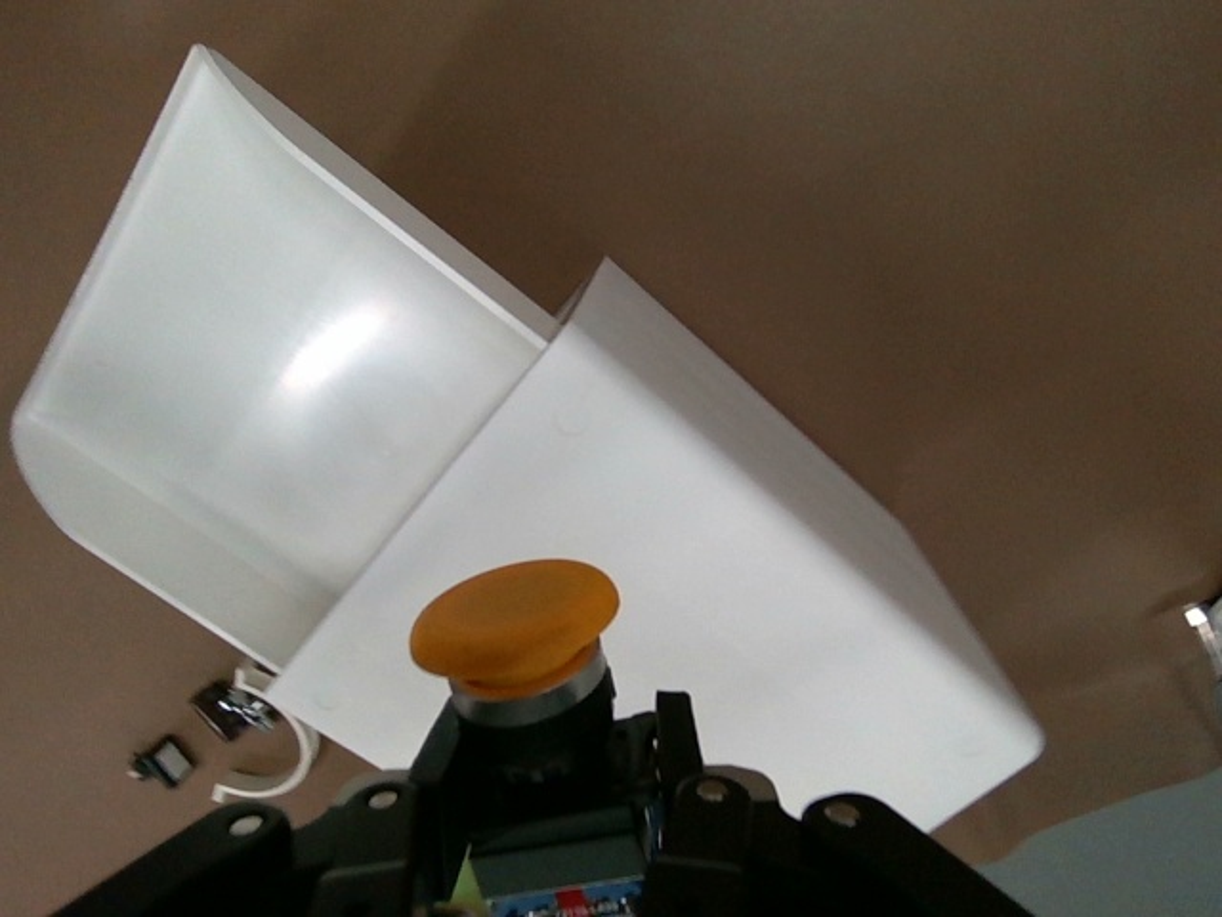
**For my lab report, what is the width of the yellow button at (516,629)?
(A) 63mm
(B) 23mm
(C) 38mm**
(C)

